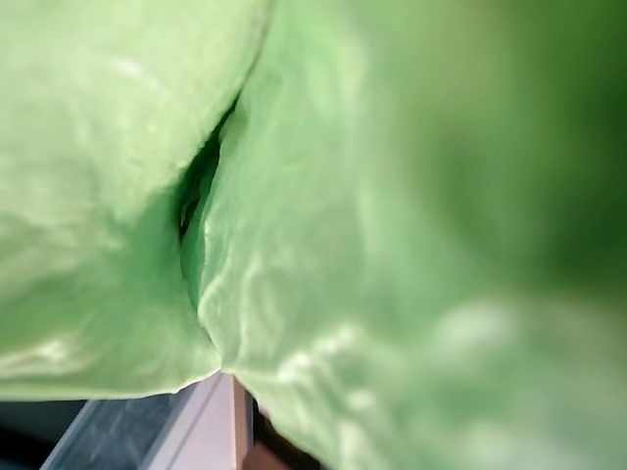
Point (579, 260) to point (120, 76), how far?
A) 9 cm B) 4 cm
Answer:
B) 4 cm
Tell me the distance between the camera and point (456, 367).
A) 2 cm B) 4 cm
Answer:
B) 4 cm
What's the distance from my viewpoint to point (312, 292)?
A) 12 cm B) 5 cm C) 3 cm D) 24 cm
Answer:
B) 5 cm
If you measured straight from point (609, 421) to point (312, 292) with a ruler, what would you get?
A) 4 cm B) 2 cm
Answer:
A) 4 cm
Compute the depth of point (579, 260) in camera coordinates.
A) 2 cm B) 4 cm
Answer:
A) 2 cm
